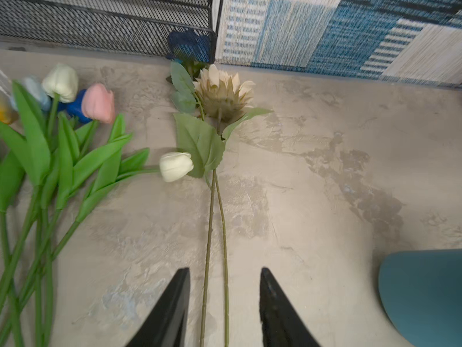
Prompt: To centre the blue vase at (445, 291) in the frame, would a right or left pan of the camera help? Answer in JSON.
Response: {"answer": "right"}

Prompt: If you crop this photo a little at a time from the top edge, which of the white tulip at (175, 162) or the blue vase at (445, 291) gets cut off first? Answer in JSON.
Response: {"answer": "the white tulip"}

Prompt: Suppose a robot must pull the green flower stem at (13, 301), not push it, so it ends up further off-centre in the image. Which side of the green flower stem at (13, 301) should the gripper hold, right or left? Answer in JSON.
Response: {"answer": "left"}

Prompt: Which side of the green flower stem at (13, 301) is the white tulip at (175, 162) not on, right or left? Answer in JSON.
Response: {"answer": "left"}

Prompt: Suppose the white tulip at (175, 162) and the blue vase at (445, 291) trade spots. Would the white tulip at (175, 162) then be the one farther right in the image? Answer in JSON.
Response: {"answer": "yes"}

